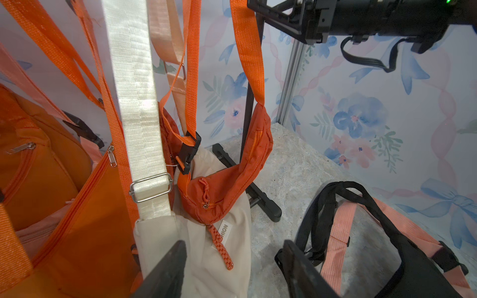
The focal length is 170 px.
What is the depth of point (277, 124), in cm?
75.7
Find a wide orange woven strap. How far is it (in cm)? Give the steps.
Location: (55, 45)
Edge pixels: (48, 56), (67, 40)
Apparent span = sqrt((67 - 48)**2 + (56 - 40)**2) = 25 px
Real span ~ 2.7 cm
Distance = focal length * real span / apparent span = 170 * 2.7 / 25 = 18.4 cm
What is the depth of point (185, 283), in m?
0.18
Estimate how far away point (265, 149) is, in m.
0.35
